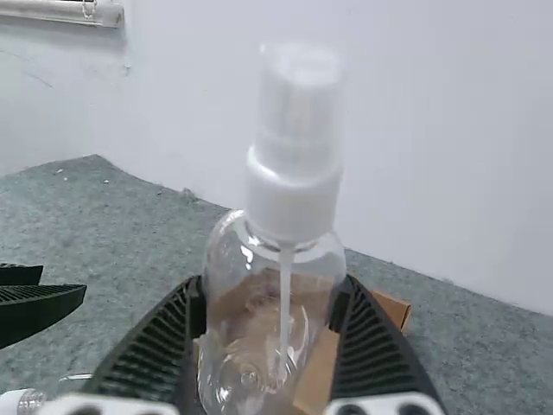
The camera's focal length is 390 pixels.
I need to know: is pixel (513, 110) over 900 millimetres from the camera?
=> No.
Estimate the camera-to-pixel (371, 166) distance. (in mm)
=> 502 millimetres.
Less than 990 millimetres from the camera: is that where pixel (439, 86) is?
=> Yes.
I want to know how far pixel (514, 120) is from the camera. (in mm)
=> 415 millimetres.
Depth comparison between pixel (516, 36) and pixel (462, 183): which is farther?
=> Pixel (462, 183).
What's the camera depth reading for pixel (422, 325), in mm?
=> 415 millimetres.
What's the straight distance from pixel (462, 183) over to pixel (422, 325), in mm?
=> 170 millimetres.
